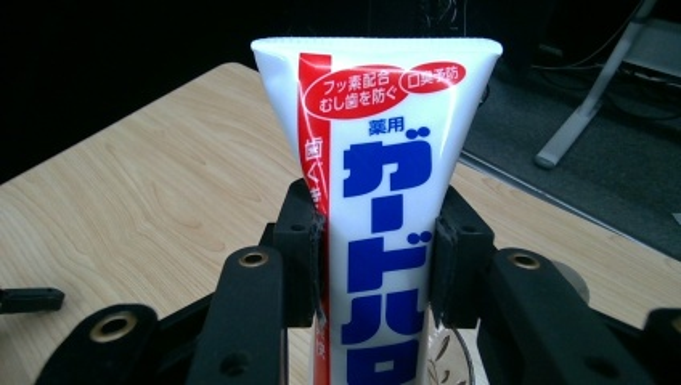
distance camera to the toothpaste tube at (386, 241)	8.4 centimeters.
the spot at (550, 63) distance from the toothpaste tube at (386, 241)	190.8 centimeters.
distance from camera to the spot at (550, 63)	161.2 centimeters.
the spot at (277, 194) ↔ the spot at (370, 124) distance	31.0 centimeters.
